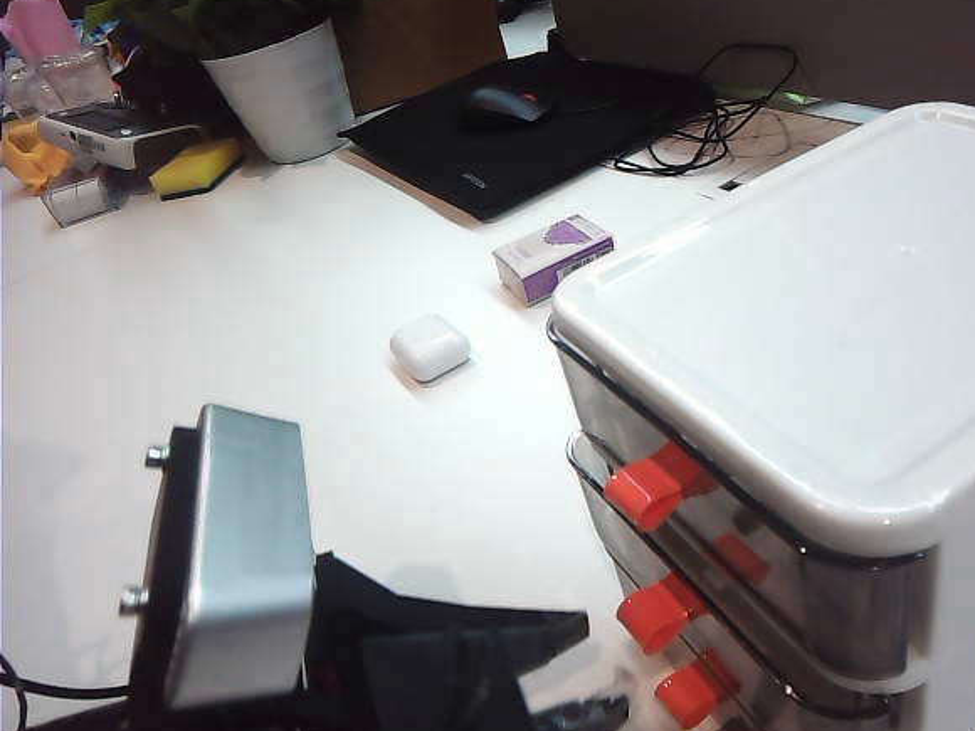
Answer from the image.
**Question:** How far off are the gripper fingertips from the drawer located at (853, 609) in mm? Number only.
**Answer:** 97

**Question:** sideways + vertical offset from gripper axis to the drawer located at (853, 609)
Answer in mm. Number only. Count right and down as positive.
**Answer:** [71, 45]

